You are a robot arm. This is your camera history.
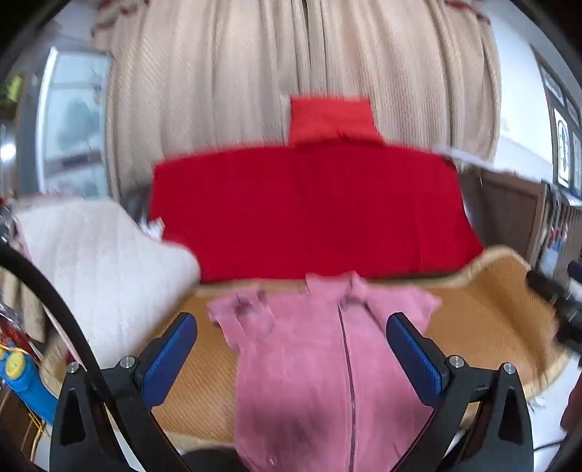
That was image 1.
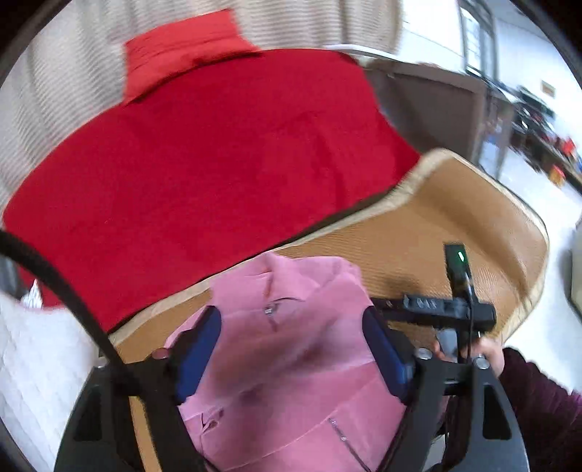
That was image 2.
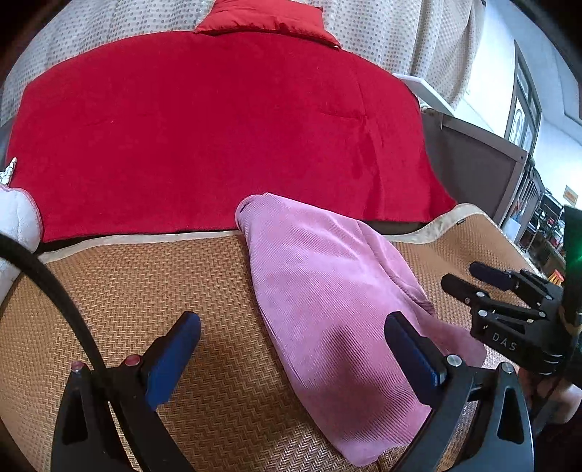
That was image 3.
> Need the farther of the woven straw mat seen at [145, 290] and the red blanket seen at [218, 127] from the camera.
The red blanket.
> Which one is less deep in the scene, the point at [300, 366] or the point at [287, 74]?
The point at [300, 366].
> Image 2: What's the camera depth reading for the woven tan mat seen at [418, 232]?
54.3 centimeters.
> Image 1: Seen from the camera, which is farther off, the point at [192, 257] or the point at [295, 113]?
The point at [295, 113].
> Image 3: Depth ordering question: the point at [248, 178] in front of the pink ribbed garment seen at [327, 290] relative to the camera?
Nope.
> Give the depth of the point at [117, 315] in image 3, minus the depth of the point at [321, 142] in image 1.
-59.7 centimeters.
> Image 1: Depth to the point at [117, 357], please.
31.3 centimeters.
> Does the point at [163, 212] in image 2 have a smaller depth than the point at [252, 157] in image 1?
Yep.
